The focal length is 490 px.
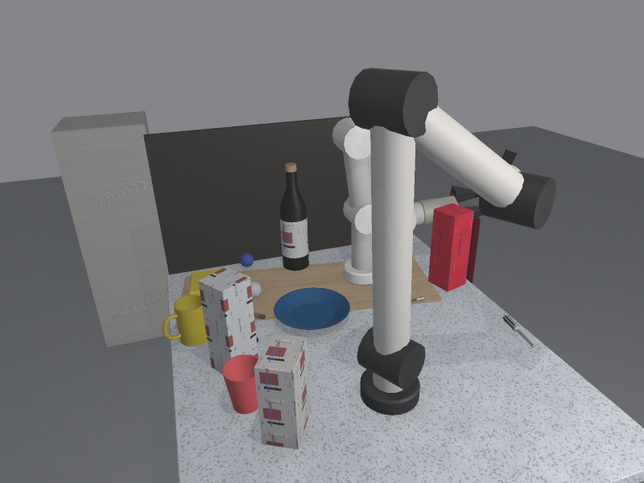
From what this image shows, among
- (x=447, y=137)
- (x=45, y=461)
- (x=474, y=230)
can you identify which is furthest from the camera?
(x=474, y=230)

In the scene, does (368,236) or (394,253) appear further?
(368,236)

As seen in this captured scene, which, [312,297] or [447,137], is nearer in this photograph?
[447,137]

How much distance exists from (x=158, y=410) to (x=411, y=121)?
1.888 meters

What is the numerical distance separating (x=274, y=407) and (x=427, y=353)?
394 mm

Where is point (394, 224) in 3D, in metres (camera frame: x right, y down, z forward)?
(0.110, -0.026, 0.735)

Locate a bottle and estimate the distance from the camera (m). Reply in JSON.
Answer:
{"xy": [294, 224], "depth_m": 1.326}

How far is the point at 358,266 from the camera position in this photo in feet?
4.288

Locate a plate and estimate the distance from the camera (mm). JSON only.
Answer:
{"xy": [311, 308], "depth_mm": 1203}

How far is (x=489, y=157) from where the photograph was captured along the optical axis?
2.405 ft

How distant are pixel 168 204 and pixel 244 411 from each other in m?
0.936

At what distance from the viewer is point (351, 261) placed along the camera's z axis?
133.4 cm

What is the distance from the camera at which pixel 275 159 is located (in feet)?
5.533

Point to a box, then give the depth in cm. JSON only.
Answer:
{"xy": [450, 246], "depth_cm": 121.3}

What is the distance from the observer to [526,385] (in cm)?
95.1

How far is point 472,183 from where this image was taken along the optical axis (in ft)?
2.459

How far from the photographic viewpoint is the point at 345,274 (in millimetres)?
1321

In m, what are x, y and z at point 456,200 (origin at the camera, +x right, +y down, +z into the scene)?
(0.370, -0.112, 1.344)

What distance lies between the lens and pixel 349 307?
1.165 metres

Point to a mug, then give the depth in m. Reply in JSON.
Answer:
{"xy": [187, 321], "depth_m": 1.059}

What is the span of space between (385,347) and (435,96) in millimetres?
426
